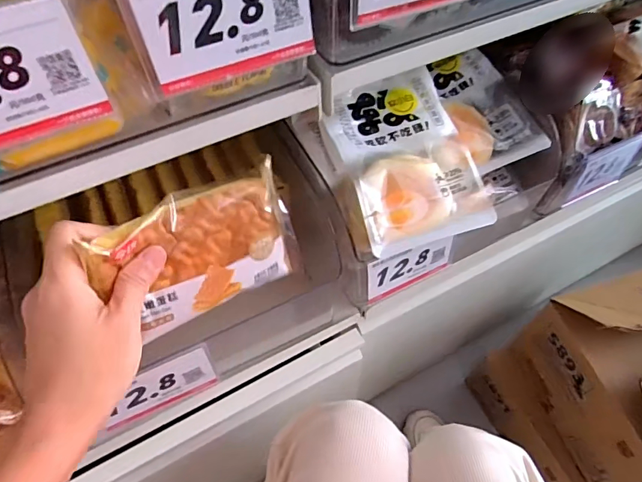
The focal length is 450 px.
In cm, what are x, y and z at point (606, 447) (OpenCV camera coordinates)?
(38.2, 27.6, 59.8)

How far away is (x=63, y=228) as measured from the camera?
0.927ft

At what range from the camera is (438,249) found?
43.7 cm

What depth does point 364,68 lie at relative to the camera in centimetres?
33.2

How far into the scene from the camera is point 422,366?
0.80 meters

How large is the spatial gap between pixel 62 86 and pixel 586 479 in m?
0.79

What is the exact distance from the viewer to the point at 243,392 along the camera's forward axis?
0.48 metres

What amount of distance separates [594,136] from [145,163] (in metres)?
0.44

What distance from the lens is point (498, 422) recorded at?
0.81 m

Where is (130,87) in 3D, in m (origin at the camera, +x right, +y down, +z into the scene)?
(-0.116, -0.093, 0.275)

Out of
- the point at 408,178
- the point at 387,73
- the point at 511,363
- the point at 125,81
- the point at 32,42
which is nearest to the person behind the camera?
the point at 32,42

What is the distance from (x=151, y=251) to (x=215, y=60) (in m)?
0.13

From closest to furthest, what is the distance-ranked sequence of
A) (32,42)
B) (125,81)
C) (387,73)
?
(32,42) → (125,81) → (387,73)

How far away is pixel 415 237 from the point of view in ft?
1.33

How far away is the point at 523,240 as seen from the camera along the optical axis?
1.967ft

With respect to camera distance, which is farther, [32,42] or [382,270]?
[382,270]

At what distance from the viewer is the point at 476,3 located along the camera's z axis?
339 mm

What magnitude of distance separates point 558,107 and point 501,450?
32.9 centimetres

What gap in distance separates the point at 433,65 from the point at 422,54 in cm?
13.7

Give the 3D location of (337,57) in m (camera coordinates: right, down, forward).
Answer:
(0.012, -0.132, 0.323)

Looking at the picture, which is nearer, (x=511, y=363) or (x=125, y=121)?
(x=125, y=121)

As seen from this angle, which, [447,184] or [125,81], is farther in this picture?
[447,184]

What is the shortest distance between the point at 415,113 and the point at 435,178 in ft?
0.21
